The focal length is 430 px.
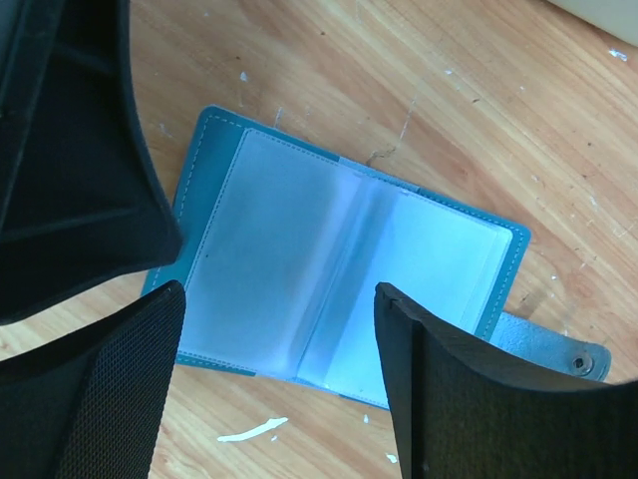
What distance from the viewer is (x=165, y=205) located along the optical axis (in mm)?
139

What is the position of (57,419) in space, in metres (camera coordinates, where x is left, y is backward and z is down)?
(0.043, -0.067, 0.029)

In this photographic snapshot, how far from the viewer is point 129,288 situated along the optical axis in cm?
18.5

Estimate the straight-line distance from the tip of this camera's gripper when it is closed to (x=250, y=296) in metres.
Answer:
0.04

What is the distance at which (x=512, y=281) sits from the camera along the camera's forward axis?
0.670 ft

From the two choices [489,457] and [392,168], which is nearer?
[489,457]

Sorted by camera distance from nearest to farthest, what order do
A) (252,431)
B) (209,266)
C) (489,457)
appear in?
(489,457)
(209,266)
(252,431)

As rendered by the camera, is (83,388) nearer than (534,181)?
Yes

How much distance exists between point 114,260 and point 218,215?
0.05m

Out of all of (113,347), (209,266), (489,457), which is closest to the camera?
(489,457)

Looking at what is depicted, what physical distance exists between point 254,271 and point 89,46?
11.5cm

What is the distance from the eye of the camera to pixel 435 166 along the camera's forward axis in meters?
0.20

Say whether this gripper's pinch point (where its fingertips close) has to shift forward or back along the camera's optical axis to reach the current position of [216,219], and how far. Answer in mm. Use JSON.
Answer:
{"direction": "forward", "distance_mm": 27}

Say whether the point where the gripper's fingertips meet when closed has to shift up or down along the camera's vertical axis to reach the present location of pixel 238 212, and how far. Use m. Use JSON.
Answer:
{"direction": "up", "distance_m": 0.030}

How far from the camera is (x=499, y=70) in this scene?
194mm

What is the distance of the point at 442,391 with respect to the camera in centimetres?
8.1

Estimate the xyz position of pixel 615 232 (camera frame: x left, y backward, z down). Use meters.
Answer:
(-0.145, -0.216, -0.004)

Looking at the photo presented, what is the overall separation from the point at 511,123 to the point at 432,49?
0.05 meters

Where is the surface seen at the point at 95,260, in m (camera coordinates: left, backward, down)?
(0.067, -0.125, 0.006)

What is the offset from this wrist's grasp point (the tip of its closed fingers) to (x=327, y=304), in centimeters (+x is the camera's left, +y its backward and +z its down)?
(-1.8, -4.5, 1.1)

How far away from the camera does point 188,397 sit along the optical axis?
7.74 inches

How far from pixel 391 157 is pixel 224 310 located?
10.0 cm

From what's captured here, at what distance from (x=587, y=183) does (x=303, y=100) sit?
141 millimetres

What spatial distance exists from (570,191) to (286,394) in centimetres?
16.6

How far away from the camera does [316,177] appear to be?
0.594ft

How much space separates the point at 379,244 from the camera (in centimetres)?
19.2
